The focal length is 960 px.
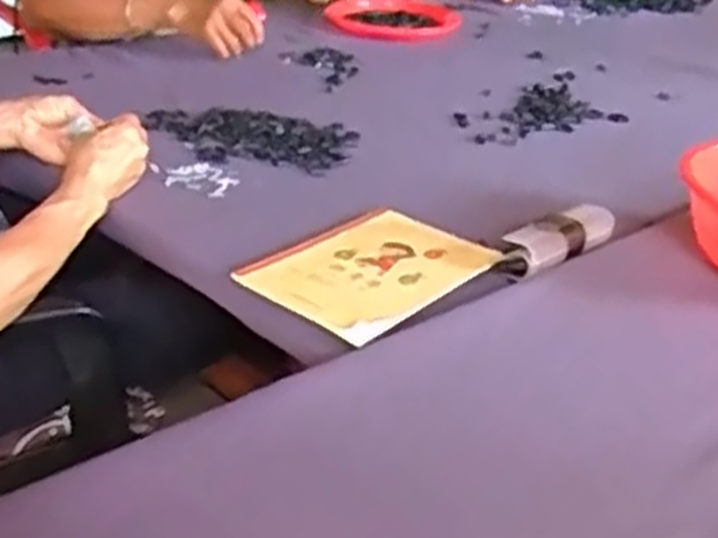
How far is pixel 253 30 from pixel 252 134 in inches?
14.14

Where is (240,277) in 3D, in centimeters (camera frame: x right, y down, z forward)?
(-10.4, 0.8, 84.4)

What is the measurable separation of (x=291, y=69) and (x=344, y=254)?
634 millimetres

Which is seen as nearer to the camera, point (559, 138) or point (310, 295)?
point (310, 295)

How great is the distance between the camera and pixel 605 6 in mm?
2084

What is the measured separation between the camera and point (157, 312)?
0.943 meters

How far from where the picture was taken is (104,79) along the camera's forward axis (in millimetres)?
1392

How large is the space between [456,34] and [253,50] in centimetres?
42.9

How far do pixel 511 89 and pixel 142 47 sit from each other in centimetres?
57.0

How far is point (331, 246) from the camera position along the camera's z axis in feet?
2.987

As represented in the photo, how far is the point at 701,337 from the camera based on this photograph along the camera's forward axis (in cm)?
78.7

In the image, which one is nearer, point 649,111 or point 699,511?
point 699,511

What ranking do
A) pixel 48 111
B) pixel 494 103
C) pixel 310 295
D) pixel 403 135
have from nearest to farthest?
pixel 310 295 < pixel 48 111 < pixel 403 135 < pixel 494 103

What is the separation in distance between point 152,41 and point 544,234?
0.852 metres

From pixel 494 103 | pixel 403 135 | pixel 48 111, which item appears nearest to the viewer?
pixel 48 111

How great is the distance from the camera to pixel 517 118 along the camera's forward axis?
133.4 cm

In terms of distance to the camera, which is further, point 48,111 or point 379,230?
point 48,111

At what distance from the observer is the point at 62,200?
87.0cm

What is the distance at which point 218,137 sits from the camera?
1168 mm

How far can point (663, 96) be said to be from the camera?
1495 mm

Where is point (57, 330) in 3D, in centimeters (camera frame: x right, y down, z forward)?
(-28.3, 5.8, 90.4)

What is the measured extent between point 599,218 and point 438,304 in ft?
0.792

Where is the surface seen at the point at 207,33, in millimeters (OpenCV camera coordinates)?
(-225, -351, 1432)
